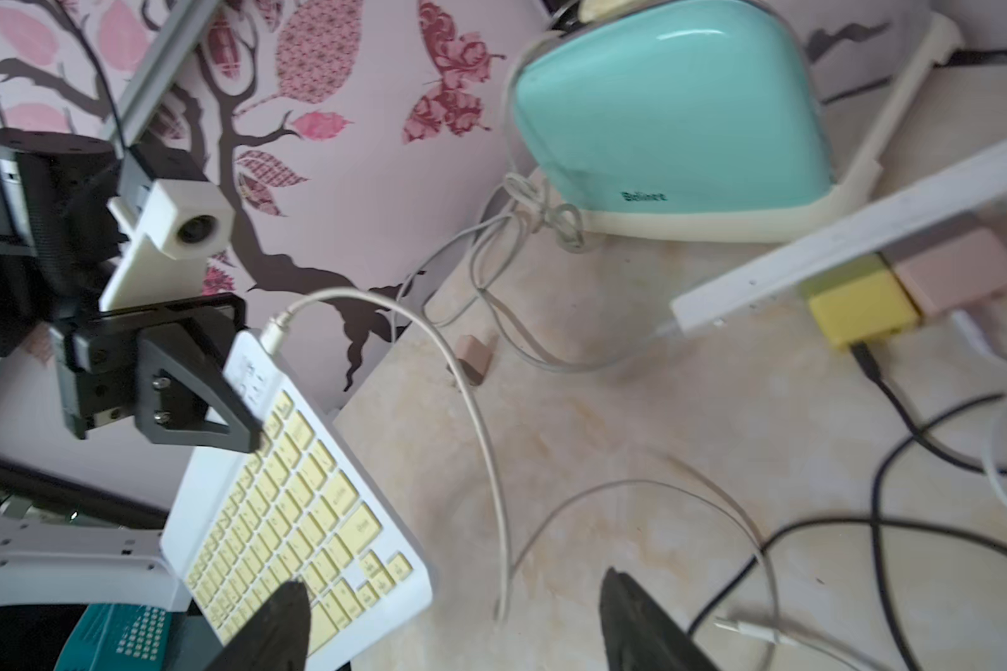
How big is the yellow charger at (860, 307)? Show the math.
Real size ≈ 4.6 cm
Opposite edges: (842, 265), (874, 338)
Size in the image = √((874 - 842)² + (338 - 265)²) = 80 px
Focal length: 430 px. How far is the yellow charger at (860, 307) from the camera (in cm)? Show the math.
Depth = focal length · real size / size in the image = 430 · 4.6 / 80 = 24.7 cm
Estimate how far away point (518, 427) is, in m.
0.438
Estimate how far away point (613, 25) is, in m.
0.292
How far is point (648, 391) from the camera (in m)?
0.359
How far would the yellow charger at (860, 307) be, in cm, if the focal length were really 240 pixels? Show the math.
Depth = focal length · real size / size in the image = 240 · 4.6 / 80 = 13.8 cm
